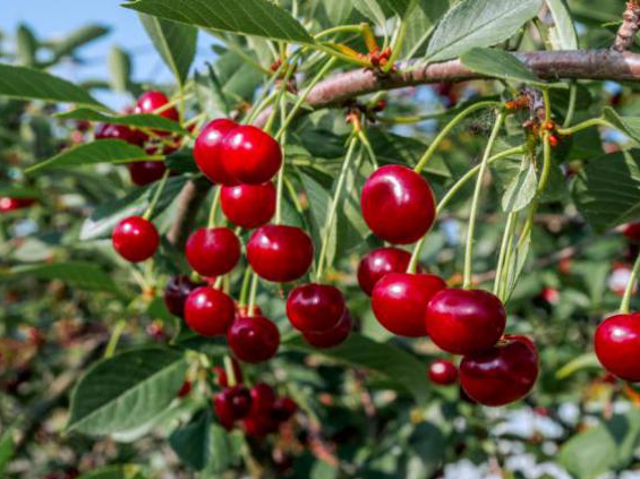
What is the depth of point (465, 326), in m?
0.32
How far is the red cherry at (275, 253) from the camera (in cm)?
36.8
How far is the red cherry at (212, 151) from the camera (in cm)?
36.1
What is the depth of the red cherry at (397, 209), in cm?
33.8
